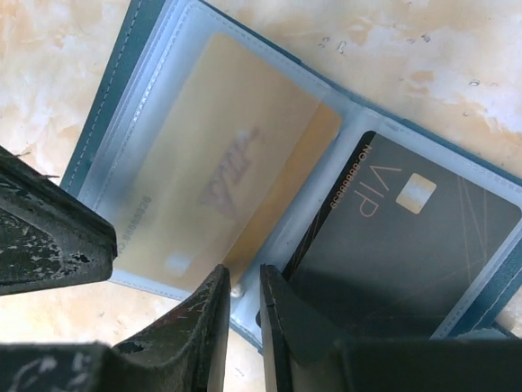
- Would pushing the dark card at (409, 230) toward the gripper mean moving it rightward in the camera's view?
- no
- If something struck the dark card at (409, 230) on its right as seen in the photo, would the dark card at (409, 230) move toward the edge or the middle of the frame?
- the middle
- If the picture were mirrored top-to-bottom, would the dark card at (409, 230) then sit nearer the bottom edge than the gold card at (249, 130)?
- no
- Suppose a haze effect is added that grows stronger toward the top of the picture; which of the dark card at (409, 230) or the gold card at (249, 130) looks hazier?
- the gold card
